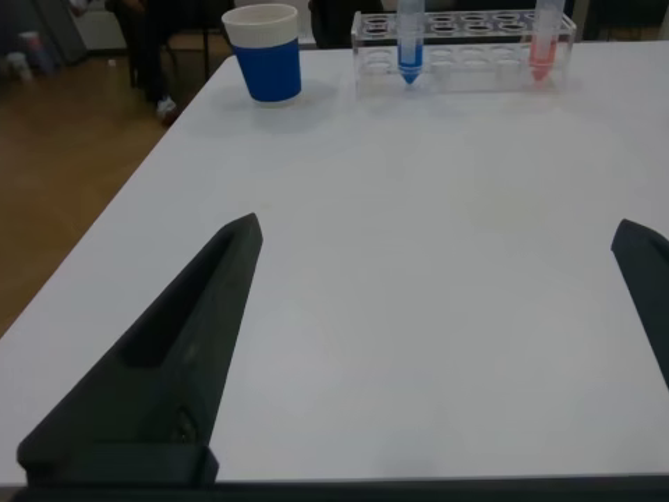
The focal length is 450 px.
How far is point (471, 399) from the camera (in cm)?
24.0
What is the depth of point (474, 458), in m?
0.218
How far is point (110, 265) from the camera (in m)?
0.324
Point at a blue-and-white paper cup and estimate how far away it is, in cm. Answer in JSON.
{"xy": [261, 25], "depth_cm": 43.5}
